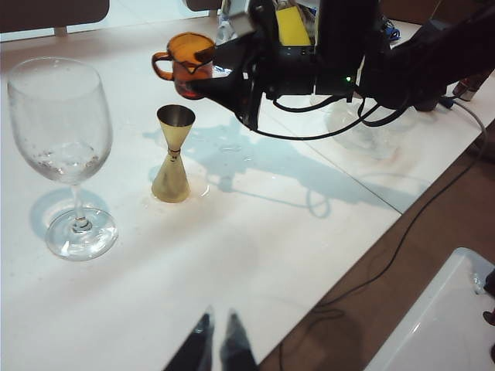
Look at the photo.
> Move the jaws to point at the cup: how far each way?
0.075 m to the left and 0.004 m up in the gripper's frame.
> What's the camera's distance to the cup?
0.424 m.
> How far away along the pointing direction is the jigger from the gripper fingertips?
Roughly 0.335 m ahead of the tips.
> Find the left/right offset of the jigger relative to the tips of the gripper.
Maybe 0.094 m to the left.
